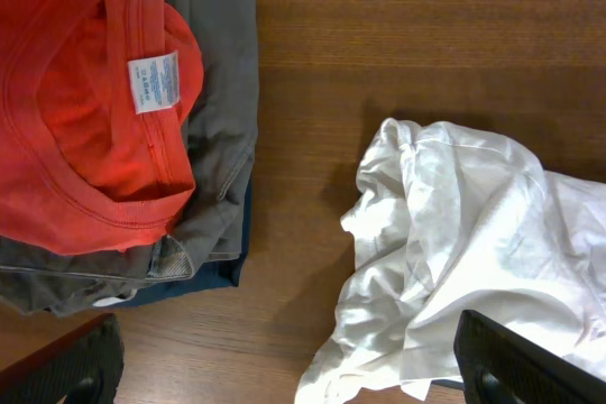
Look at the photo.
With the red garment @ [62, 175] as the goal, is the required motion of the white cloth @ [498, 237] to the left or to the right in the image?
left
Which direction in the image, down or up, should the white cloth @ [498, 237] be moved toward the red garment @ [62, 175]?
up
